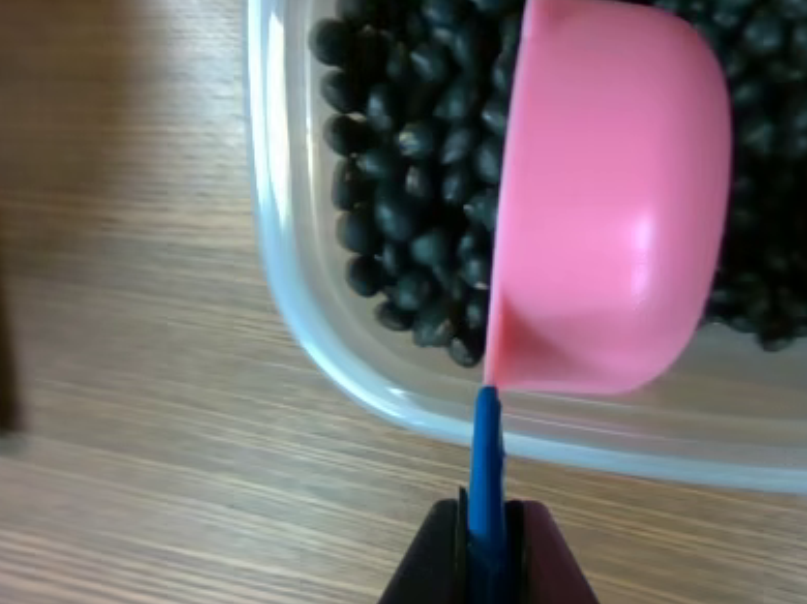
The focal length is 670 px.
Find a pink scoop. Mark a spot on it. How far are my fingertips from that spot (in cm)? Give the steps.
Where the fingertips would meet: at (490, 534), depth ≈ 9.5 cm
Pink scoop: at (619, 131), depth ≈ 9.9 cm
Ahead = object depth - fingertip depth = 9.9 - 9.5 = 0.4 cm
Right of the fingertips ≈ 1.9 cm
Down from the fingertips ≈ -5.8 cm
Total distance = √(ahead² + right² + down²) = √(0.4² + 1.9² + (-5.8)²) = 6.1 cm
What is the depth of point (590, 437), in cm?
12.7
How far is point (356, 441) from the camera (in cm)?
22.2
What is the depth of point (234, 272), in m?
0.220
